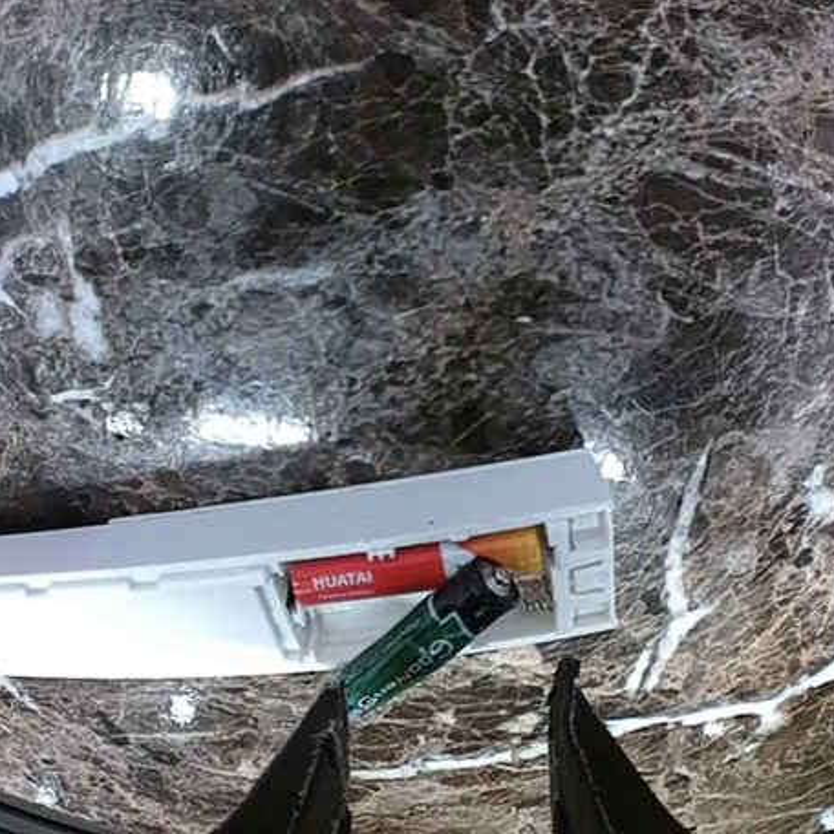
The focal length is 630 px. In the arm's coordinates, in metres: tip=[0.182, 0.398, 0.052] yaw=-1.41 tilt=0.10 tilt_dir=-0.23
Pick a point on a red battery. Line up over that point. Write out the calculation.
Red battery: pixel (423, 567)
Going straight down, the gripper lands at: (441, 580)
Error right in the picture ≈ -0.004 m
Error up in the picture ≈ 0.020 m
Picture right, in the arm's axes = (cos(yaw), sin(yaw)) = (cos(-1.41), sin(-1.41)) = (0.160, -0.987)
Picture up, in the arm's axes = (-sin(yaw), cos(yaw)) = (0.987, 0.160)
Move = error right × picture right + error up × picture up = -0.004 × (0.160, -0.987) + 0.020 × (0.987, 0.160) = (0.019, 0.007) m
Target = tip + move = (0.182, 0.398) + (0.019, 0.007) = (0.201, 0.405) m
Length of the move = √(0.019² + 0.007²) = 0.02025 m
Lined up already (within 0.02 m)? 0.02025 ≥ 0.02, so no
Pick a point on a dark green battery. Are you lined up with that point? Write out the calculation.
Dark green battery: pixel (481, 595)
Going straight down, the gripper lands at: (441, 580)
Error right in the picture ≈ 0.005 m
Error up in the picture ≈ 0.020 m (measured in the arm's xy plane; from this camera angle, the point appears below the landing spot)
Picture right, in the arm's axes = (cos(yaw), sin(yaw)) = (cos(-1.41), sin(-1.41)) = (0.160, -0.987)
Picture up, in the arm's axes = (-sin(yaw), cos(yaw)) = (0.987, 0.160)
Move = error right × picture right + error up × picture up = 0.005 × (0.160, -0.987) + 0.020 × (0.987, 0.160) = (0.021, -0.002) m
Target = tip + move = (0.182, 0.398) + (0.021, -0.002) = (0.203, 0.396) m
Length of the move = √(0.021² + (-0.002)²) = 0.021 m
Lined up (within 0.02 m)? 0.021 ≥ 0.02, so no
